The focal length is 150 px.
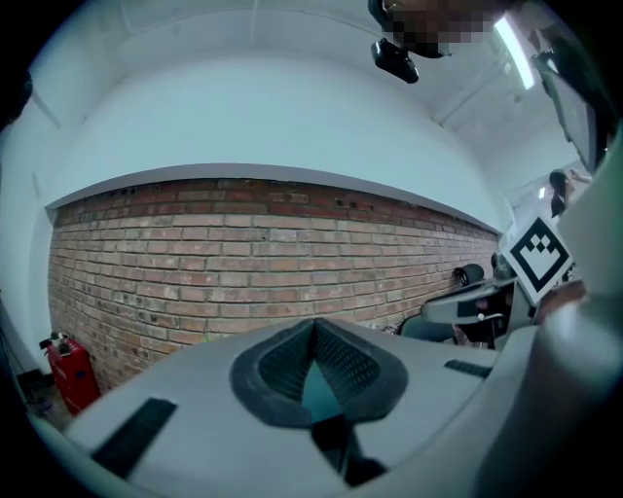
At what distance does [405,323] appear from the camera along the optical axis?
599mm

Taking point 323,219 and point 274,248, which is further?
point 323,219

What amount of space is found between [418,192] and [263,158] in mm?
782

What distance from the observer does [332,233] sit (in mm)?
640

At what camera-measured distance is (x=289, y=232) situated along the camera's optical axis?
1.945ft

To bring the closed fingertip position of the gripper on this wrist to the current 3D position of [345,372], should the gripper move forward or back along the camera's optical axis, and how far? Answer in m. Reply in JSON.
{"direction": "back", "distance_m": 0.039}

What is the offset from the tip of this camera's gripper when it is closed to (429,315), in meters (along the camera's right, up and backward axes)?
(0.149, -0.037, -0.045)

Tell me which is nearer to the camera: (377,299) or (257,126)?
(257,126)

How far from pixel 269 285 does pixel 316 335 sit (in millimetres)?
469

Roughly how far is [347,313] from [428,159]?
47.34 inches

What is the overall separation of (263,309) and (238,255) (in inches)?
8.90

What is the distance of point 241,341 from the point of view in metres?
0.069

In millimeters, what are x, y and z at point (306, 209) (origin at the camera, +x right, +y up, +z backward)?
(-27, 168, -631)

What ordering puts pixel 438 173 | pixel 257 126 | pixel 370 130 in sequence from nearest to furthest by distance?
1. pixel 257 126
2. pixel 370 130
3. pixel 438 173

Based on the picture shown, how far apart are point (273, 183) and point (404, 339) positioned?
0.683 m

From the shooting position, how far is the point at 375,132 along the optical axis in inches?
26.94

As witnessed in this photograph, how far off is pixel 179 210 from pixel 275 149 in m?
0.478

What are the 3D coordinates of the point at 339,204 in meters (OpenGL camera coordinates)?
(0.129, 0.206, -0.678)

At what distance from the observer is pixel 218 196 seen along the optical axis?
1.780ft

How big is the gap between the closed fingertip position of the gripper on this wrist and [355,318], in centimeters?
57.7

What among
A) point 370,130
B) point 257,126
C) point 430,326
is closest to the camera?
point 257,126

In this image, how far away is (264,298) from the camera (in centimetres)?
51.9

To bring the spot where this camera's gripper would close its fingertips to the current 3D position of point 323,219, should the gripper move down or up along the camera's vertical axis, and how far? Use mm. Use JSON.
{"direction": "up", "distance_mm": 181}

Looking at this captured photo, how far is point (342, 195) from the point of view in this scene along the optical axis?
0.694 m

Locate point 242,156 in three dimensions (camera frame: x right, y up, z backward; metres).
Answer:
(-0.251, 0.334, -0.453)

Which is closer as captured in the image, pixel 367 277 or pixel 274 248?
pixel 274 248

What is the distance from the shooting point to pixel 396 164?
66.7 cm
